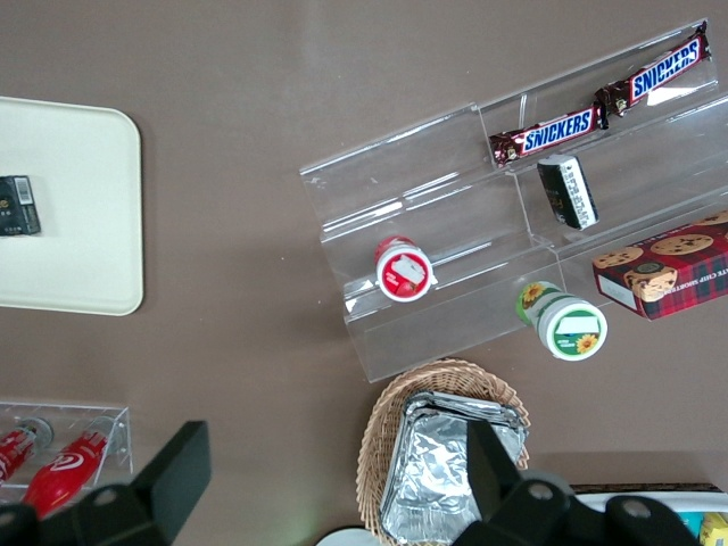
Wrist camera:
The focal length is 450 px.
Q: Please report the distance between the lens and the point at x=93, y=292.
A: 59.1 cm
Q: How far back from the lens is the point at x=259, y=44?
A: 51.9 cm
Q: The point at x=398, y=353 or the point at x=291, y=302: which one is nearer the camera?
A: The point at x=398, y=353
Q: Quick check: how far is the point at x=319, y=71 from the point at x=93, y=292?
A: 40.3 cm
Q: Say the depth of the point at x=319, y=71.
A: 52.7 cm
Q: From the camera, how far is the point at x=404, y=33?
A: 52.0 cm
